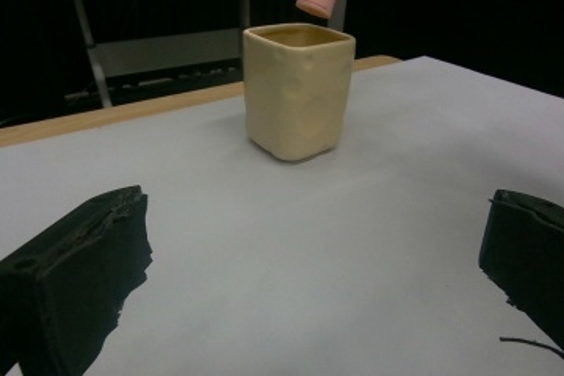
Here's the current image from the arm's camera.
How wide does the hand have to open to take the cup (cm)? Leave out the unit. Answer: 10.1
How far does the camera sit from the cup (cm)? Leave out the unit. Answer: 28.6
